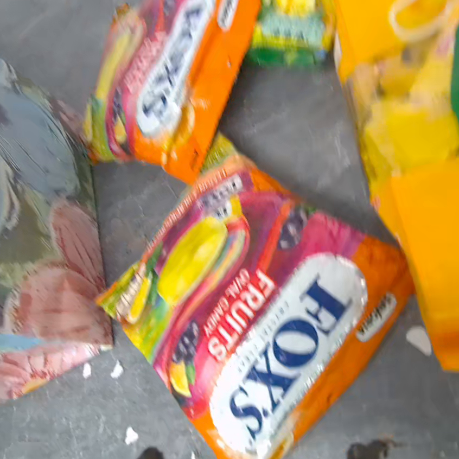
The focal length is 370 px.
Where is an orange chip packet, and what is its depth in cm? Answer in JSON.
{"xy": [258, 303], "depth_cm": 17.4}
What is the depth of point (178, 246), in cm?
20.9
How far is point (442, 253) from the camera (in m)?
0.121
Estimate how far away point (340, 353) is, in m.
0.165
